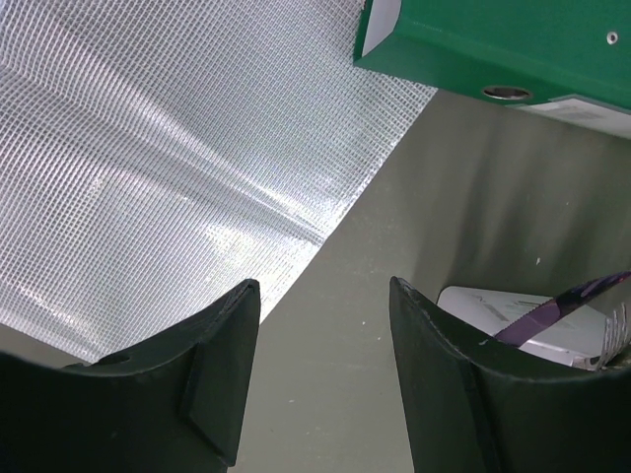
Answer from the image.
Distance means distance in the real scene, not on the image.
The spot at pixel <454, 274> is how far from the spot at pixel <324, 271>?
10.7 centimeters

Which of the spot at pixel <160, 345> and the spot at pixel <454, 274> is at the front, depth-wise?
The spot at pixel <160, 345>

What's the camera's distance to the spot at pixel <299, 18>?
23.1 centimeters

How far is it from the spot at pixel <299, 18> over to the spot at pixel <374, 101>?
6.8 centimeters

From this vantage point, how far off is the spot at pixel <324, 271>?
29.3 centimeters

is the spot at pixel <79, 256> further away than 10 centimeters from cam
Yes

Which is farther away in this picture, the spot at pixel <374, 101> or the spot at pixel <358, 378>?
The spot at pixel <358, 378>

